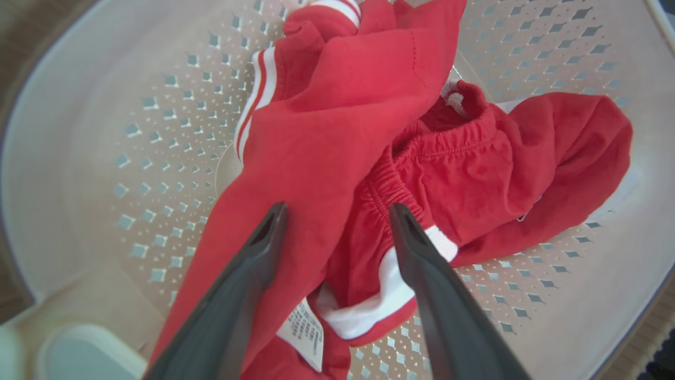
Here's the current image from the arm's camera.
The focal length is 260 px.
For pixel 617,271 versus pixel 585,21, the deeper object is pixel 585,21.
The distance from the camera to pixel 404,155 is 143mm.
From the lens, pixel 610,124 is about 146mm away.
